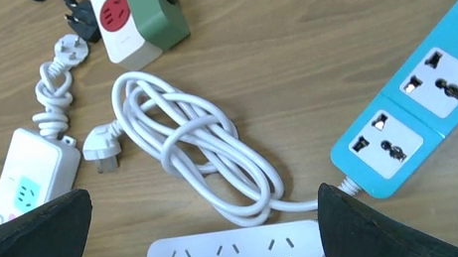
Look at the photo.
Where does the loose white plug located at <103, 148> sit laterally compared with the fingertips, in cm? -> 9.8 centimetres to the left, roughly.
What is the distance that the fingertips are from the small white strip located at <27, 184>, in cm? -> It measures 31.4 centimetres.
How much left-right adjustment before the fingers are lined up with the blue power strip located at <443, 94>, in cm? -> 14.4 centimetres to the right to line up with the blue power strip located at <443, 94>.
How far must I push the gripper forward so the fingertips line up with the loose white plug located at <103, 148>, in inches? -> Around 5.9 inches to go.
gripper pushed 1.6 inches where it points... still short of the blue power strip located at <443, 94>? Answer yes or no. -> Yes
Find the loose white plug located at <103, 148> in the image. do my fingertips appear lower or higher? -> In the image, the fingertips appear lower than the loose white plug located at <103, 148>.
